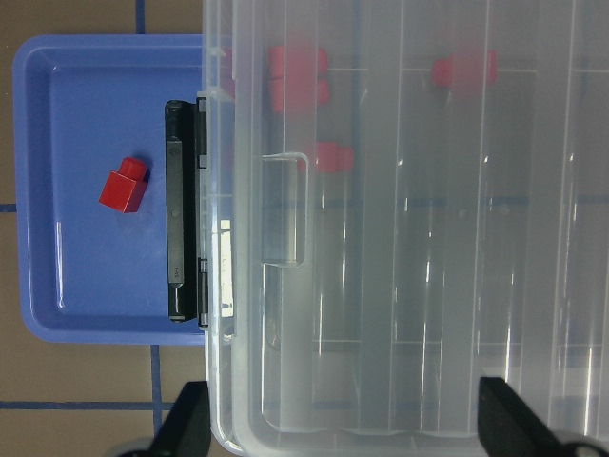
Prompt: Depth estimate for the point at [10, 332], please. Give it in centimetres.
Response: 51.5 cm.

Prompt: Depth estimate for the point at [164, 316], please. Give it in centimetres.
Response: 50.6 cm.

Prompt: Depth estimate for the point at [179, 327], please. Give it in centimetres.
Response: 49.1 cm.

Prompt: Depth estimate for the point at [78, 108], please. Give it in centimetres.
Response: 49.2 cm.

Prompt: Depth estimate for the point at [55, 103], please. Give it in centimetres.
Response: 49.2 cm.

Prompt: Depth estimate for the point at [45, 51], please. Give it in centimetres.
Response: 46.6 cm.

